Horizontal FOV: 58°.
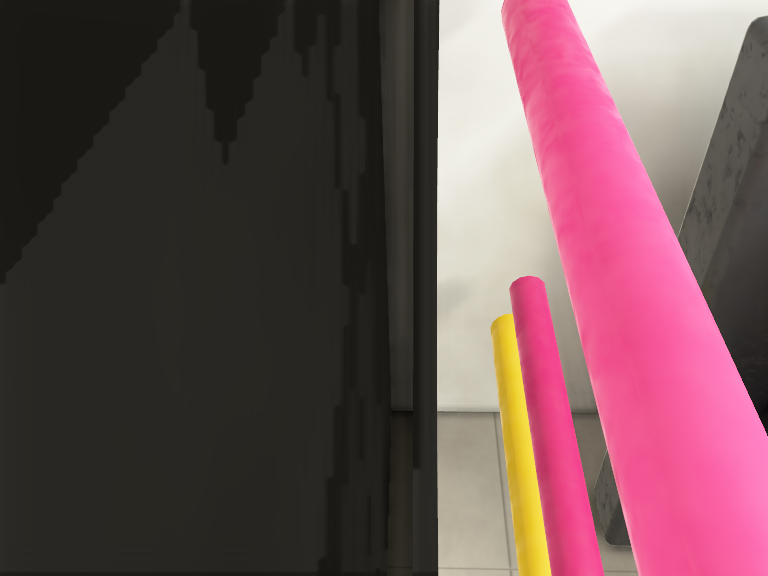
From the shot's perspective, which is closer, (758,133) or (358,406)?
(358,406)

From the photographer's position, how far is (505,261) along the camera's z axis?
81.70 inches

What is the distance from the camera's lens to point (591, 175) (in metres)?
0.761

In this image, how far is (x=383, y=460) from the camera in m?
1.879

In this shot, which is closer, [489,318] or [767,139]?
[767,139]

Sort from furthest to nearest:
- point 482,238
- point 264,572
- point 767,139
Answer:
point 482,238 > point 767,139 > point 264,572

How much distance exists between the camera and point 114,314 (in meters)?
0.184

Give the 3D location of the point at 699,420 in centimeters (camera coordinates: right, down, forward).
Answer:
(23.2, 9.7, 50.9)

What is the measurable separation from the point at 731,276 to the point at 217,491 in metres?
1.352

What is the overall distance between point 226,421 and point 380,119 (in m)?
1.453

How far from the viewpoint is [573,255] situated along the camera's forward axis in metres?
0.712

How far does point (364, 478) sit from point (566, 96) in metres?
0.669

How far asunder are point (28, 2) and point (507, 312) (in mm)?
2135

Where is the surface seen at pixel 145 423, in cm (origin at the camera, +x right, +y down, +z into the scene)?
(-7.1, 4.0, 20.5)

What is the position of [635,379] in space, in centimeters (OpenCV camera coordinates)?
(20.3, 7.4, 55.8)

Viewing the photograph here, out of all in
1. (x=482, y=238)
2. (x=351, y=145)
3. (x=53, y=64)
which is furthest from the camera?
(x=482, y=238)

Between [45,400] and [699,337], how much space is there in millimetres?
539

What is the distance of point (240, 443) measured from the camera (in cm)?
31.9

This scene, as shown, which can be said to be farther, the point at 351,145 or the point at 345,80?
the point at 351,145

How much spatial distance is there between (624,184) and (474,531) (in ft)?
5.705

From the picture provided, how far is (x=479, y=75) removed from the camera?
1677 mm

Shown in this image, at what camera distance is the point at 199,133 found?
257 millimetres

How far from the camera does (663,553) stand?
46.5 centimetres
